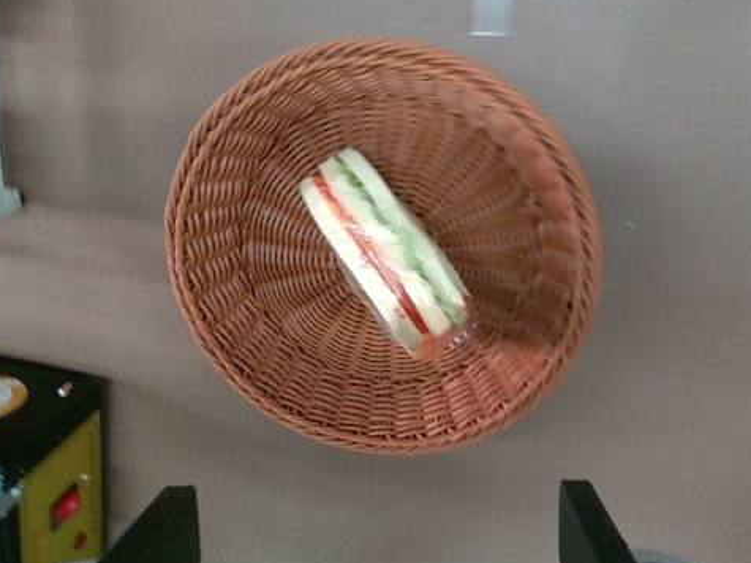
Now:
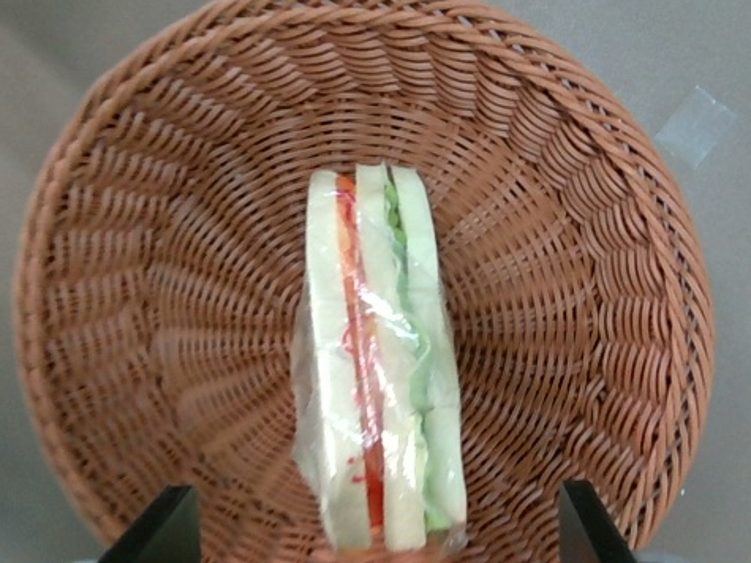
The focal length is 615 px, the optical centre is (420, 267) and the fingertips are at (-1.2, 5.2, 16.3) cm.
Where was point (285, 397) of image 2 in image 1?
[346, 309]
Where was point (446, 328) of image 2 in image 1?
[412, 221]
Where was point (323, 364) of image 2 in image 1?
[358, 275]
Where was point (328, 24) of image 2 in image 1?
[307, 74]
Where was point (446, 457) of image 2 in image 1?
[439, 281]
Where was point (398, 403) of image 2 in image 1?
[403, 271]
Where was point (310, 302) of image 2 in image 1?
[336, 250]
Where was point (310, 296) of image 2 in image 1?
[334, 247]
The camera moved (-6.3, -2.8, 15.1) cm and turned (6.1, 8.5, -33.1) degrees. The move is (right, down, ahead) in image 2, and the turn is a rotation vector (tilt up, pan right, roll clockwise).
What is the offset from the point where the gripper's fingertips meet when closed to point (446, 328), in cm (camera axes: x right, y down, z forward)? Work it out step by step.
Match in image 1: (412, 221)
Lens distortion: small
Without the rotation = (412, 221) rotated by (-6.1, -8.5, 33.1) degrees = (333, 260)
Parallax in x = 333 − 446 = -113 px
Pixels from centre = 333 − 420 = -87 px
Depth = (focal length × move right − pixels from centre × move ahead) / parallax = (615 × (-6.3) − (-87) × 15.1) / (-113) = (-3874.5 − (-1313.7)) / (-113) = -2560.8 / (-113) = 22.7 cm
Right of the camera = (x − centre x) × depth / focal length = (446 − 420) × 22.7 / 615 = 1.0 cm
Down from the camera = (y − centre y) × depth / focal length = (328 − 267) × 22.7 / 615 = 2.3 cm
From the fingertips = (right, down, depth) − fingertips = (1.0, 2.3, 22.7) − (-1.2, 5.2, 16.3) = (2.2, -2.9, 6.4) cm
Between the fingers? no
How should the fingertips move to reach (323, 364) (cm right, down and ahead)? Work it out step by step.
Match in image 1: (358, 275)
Lens distortion: small
Without the rotation = (358, 275) rotated by (-6.1, -8.5, 33.1) degrees = (256, 276)
Parallax in y = 276 − 364 = -88 px
Pixels from centre = 276 − 267 = 9 px
Depth = (focal length × move down − pixels from centre × move ahead) / parallax = (615 × (-2.8) − 9 × 15.1) / (-88) = (-1722 − 135.9) / (-88) = -1857.9 / (-88) = 21.1 cm
Right of the camera = (x − centre x) × depth / focal length = (323 − 420) × 21.1 / 615 = -3.3 cm
Down from the camera = (y − centre y) × depth / focal length = (364 − 267) × 21.1 / 615 = 3.3 cm
From the fingertips = (right, down, depth) − fingertips = (-3.3, 3.3, 21.1) − (-1.2, 5.2, 16.3) = (-2.1, -1.9, 4.8) cm
Between the fingers? no
